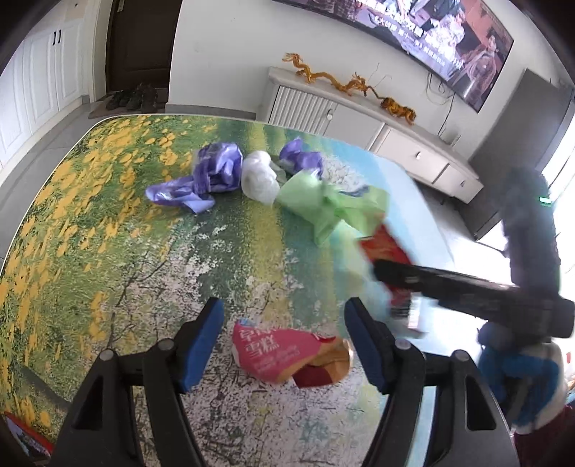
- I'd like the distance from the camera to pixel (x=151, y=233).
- 6.3 inches
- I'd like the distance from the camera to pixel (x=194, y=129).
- 10.2 inches
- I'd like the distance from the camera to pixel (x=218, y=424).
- 3.8 inches
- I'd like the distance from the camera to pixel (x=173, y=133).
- 9.6 inches
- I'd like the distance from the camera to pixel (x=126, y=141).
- 8.5 inches
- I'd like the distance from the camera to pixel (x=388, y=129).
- 38.6 inches
